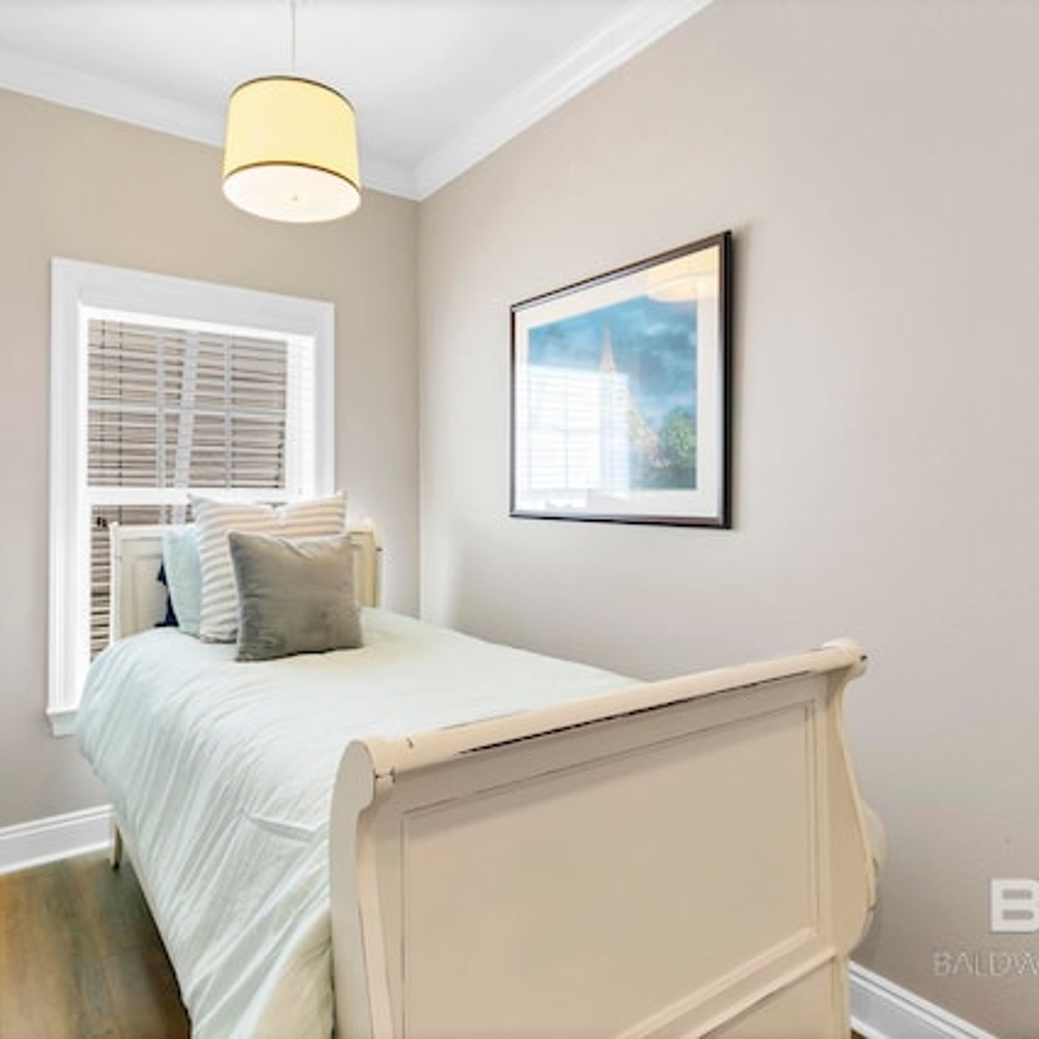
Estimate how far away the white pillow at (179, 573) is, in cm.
248.6
